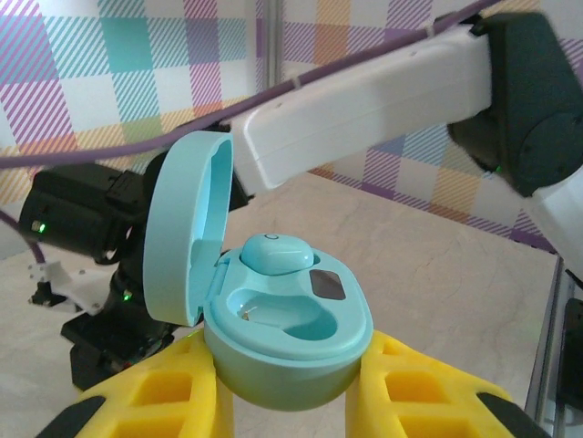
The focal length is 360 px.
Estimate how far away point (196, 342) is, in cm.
7.8
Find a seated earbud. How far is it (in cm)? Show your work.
Location: (271, 255)
Opposite edges: (240, 255), (313, 255)
Span in pixels = 313 - 240 = 73 px
Real span ≈ 2.1 cm
Depth = focal length * real span / span in pixels = 360 * 2.1 / 73 = 10.4 cm
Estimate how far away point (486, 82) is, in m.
0.23
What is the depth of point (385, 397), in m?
0.06
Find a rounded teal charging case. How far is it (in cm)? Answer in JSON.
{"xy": [288, 319], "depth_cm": 8.4}
